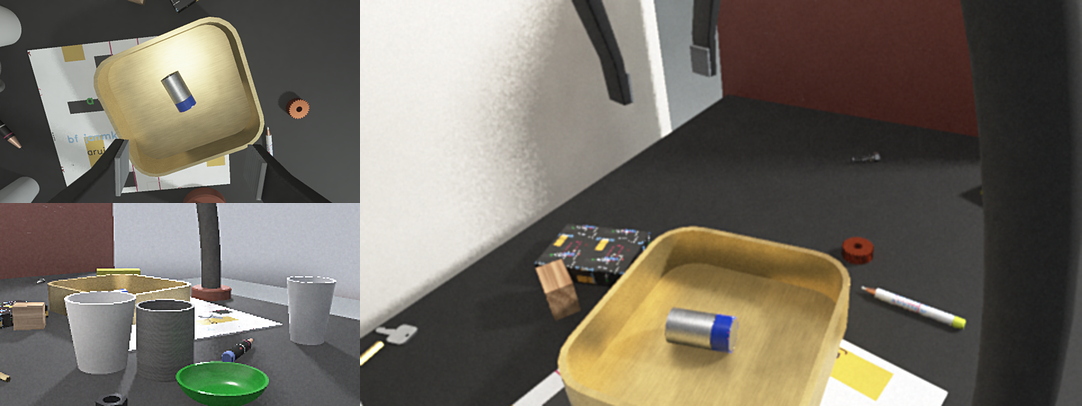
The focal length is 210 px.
> Tell me the distance from the camera to the surface at [41, 170]. I need it in centimeters. Round it. Number only.
41
> Depth estimate for the tray at [155, 113], please. I need it in centimeters. Round it. Number only.
37
> the depth at the pen at [268, 142] in centimeters? Round it. Number only.
38
> Quick one: depth of the marker at [9, 135] in centimeters? Round it. Number only.
38
